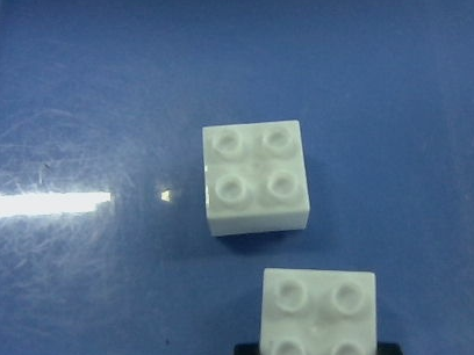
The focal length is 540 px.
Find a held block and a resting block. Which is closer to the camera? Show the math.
Held block: at (320, 328), depth: about 14.6 cm
Resting block: at (257, 178), depth: about 16.8 cm
Compare the depths: 14.6 < 16.8
Closer: held block
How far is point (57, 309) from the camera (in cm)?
17.2
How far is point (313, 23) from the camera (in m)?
0.218
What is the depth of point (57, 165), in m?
0.191
